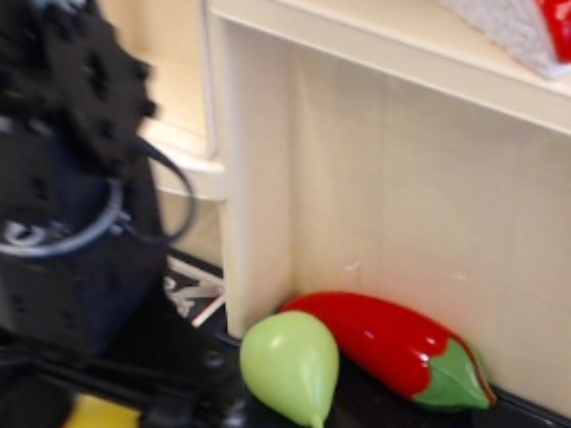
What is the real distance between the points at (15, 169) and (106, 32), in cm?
4.1
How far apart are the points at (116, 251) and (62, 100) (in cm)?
6.6
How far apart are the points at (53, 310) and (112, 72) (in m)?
0.072
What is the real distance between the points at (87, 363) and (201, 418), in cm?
4.0
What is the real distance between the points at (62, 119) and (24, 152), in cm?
1.3
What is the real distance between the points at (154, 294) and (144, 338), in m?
0.018
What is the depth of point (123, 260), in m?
0.366
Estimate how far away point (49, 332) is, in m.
0.366
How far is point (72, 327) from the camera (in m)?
0.360
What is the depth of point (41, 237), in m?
0.331
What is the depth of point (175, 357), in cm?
36.3
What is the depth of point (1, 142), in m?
0.314
